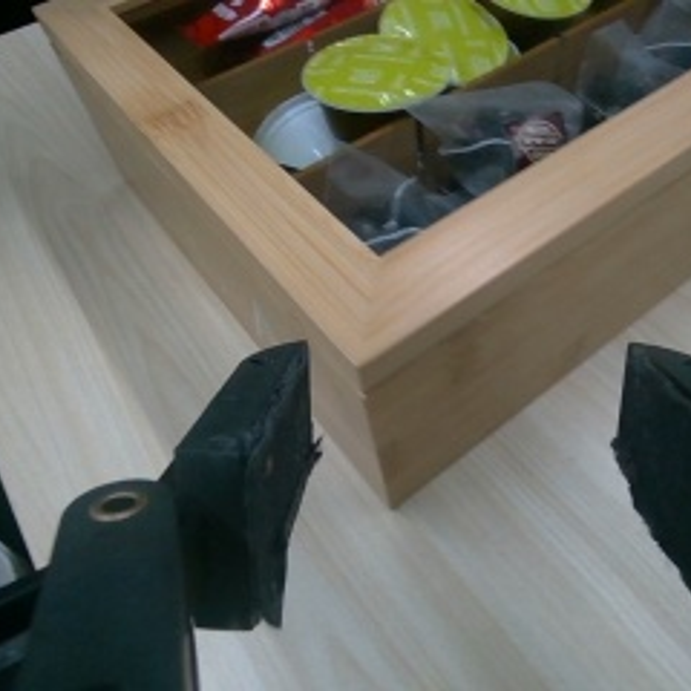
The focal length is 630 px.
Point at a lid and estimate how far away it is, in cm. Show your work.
Position in the image: (375, 73)
Opposite edges: (303, 73), (447, 73)
Apparent size = 447 - 303 = 144 px
Physical size ≈ 5.1 cm
Depth = focal length · physical size / apparent size = 630 · 5.1 / 144 = 22.3 cm
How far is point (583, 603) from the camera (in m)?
0.189
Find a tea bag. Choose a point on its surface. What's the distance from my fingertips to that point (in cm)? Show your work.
Where the fingertips would meet: at (463, 381), depth ≈ 11.2 cm
Tea bag: at (505, 125), depth ≈ 19.8 cm
Ahead = object depth - fingertip depth = 19.8 - 11.2 = 8.6 cm
Right of the fingertips ≈ 2.0 cm
Down from the fingertips ≈ -7.6 cm
Distance = √(ahead² + right² + down²) = √(8.6² + 2.0² + (-7.6)²) = 11.6 cm
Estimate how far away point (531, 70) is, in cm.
23.4
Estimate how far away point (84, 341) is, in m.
0.260
